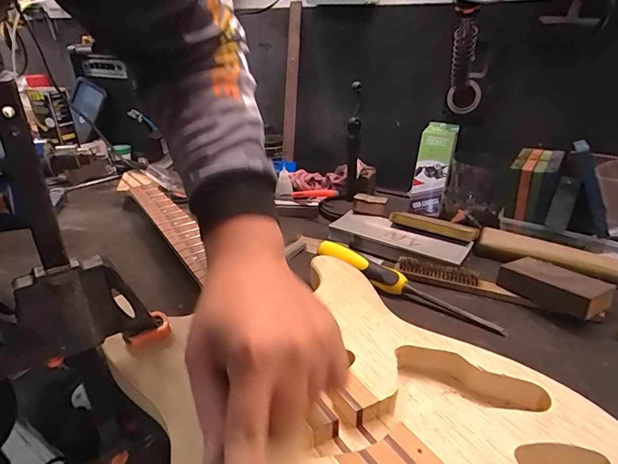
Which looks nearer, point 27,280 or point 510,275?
point 27,280

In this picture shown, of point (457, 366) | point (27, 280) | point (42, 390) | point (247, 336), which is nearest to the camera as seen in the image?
point (247, 336)

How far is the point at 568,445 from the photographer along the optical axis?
0.268 m

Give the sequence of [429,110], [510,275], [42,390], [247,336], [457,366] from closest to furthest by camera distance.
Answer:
[247,336] < [457,366] < [510,275] < [429,110] < [42,390]

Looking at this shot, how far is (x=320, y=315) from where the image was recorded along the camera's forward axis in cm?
27.2

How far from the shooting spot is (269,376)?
22.2 centimetres

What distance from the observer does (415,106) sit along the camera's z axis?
70.3cm

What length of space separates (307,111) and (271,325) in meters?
0.641

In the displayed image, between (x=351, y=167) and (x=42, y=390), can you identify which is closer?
(x=351, y=167)

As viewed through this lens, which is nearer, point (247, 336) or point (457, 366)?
point (247, 336)

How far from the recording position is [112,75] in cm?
93.0

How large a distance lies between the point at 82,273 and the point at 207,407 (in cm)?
15.6

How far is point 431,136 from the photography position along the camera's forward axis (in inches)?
25.38

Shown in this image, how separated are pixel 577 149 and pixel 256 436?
0.575 metres

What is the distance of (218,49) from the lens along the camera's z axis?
0.361 meters

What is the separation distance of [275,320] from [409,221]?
0.384m

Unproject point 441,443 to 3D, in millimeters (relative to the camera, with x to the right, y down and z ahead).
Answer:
(93, 149, 271)

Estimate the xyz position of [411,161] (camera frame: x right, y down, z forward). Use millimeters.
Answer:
(205, -142, 774)

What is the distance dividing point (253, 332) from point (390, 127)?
666 millimetres

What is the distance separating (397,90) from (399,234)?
33.0cm

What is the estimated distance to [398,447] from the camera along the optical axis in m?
0.269

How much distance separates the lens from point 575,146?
553mm

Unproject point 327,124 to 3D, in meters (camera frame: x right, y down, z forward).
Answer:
(0.036, -0.216, 0.779)
